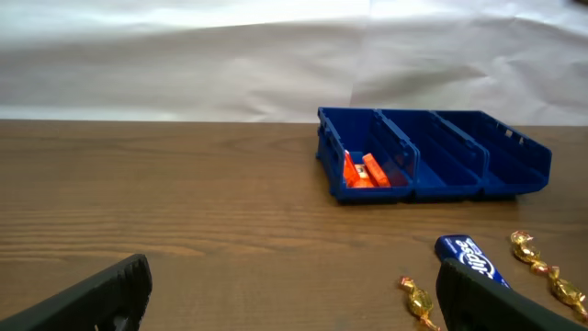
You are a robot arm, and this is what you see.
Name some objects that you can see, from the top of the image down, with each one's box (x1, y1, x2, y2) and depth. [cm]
1. blue plastic bin: [317, 108, 551, 201], 51.5 cm
2. orange wrapped candy: [363, 154, 390, 188], 42.4 cm
3. gold wrapped candy: [511, 231, 588, 322], 29.0 cm
4. blue candy bar: [435, 234, 510, 288], 31.6 cm
5. gold wrapped candy: [400, 277, 441, 331], 27.0 cm

